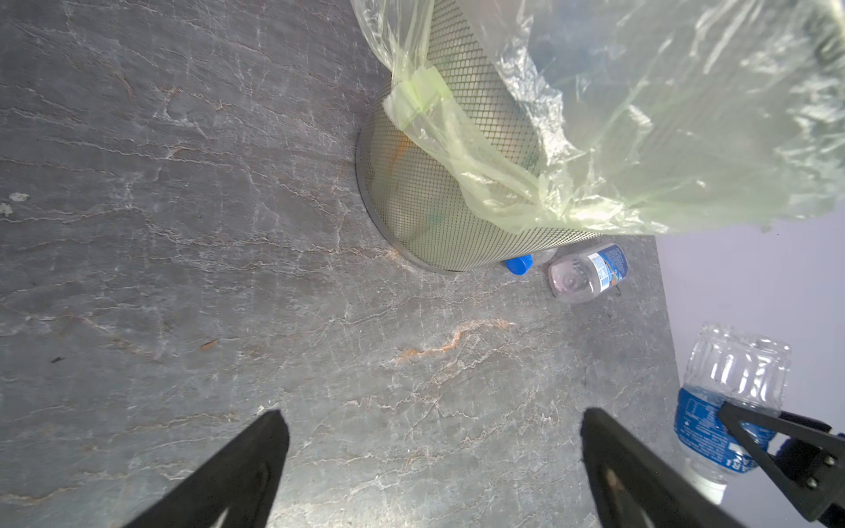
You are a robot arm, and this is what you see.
lateral correction for the Pocari Sweat bottle at (737,367) = Right.
tool tip to the blue label at (699,427) = 0.354 m.
fingers to the Pocari Sweat bottle at (737,367) forward along the approach axis = 0.147 m.
